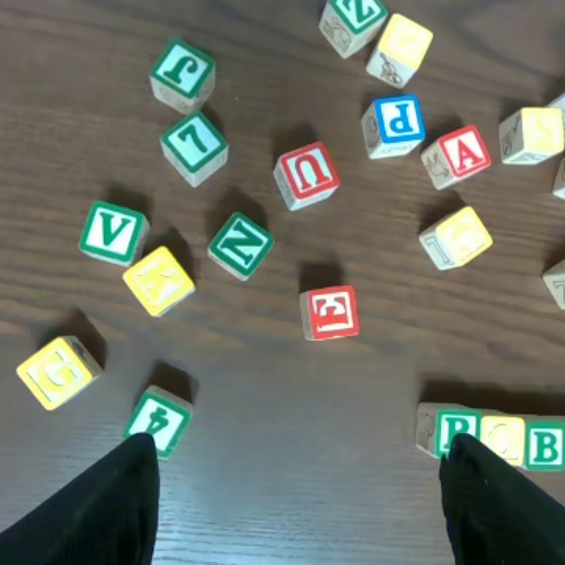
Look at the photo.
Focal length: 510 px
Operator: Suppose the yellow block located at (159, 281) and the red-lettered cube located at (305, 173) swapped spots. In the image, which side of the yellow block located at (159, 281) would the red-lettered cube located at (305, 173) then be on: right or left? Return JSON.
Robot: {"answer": "left"}
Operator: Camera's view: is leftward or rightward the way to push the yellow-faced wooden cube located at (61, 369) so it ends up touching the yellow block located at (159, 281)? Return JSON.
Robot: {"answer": "rightward"}
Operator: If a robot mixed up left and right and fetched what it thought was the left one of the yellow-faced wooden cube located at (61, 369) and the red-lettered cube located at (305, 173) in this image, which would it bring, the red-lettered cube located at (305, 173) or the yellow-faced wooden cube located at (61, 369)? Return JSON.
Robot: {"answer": "the red-lettered cube"}
